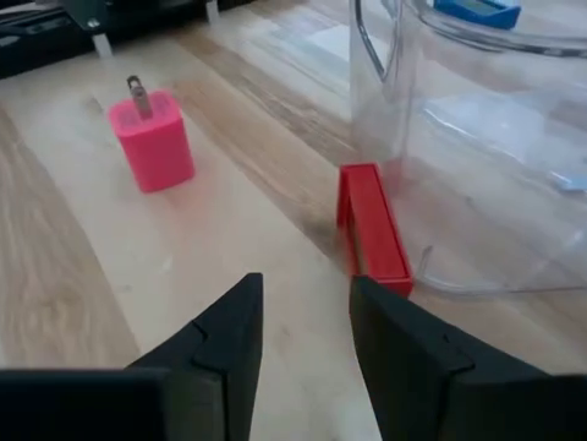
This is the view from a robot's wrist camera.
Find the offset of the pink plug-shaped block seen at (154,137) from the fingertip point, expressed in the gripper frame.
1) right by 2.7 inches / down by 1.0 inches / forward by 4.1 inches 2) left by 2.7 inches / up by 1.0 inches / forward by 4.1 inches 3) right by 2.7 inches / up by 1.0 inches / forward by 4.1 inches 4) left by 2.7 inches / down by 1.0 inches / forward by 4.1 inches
2
